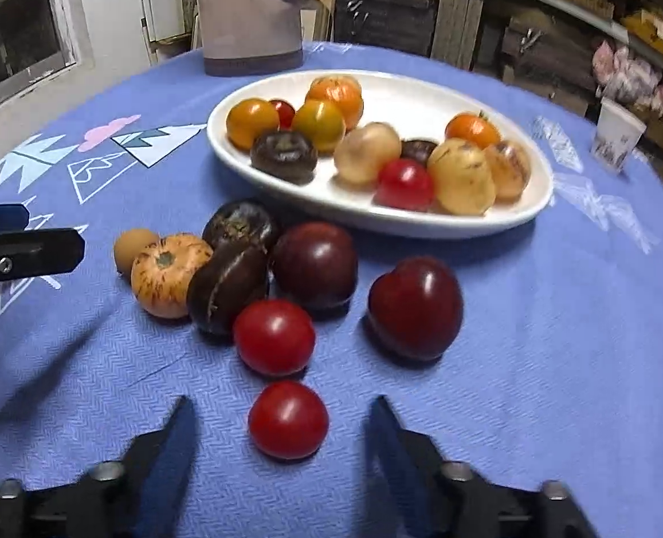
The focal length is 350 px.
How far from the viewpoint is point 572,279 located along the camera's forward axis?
19.5 centimetres

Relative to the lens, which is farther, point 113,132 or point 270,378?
point 113,132

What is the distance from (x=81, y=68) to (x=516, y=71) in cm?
163.0

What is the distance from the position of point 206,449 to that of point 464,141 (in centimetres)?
20.0

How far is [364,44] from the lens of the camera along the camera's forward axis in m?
1.237

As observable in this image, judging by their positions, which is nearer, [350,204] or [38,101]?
[350,204]

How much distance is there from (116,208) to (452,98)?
319 millimetres

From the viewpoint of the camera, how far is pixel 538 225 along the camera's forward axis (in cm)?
23.0

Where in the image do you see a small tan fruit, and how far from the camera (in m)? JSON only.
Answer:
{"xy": [133, 246], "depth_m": 0.154}

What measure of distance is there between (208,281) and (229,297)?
0.034ft

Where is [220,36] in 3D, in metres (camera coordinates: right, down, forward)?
(-0.142, -0.343, 0.410)

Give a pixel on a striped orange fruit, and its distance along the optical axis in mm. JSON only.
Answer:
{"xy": [167, 273], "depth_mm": 138}

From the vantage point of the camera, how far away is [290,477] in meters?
0.109

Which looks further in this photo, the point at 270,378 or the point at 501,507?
the point at 270,378

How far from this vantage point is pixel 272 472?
110 mm

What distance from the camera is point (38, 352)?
5.14 inches

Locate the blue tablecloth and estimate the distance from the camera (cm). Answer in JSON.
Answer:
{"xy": [544, 339], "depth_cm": 16.0}

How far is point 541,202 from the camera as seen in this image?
7.22 inches

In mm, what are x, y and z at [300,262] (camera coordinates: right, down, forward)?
(-13, -3, 143)

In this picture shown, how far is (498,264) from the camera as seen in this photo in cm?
19.6
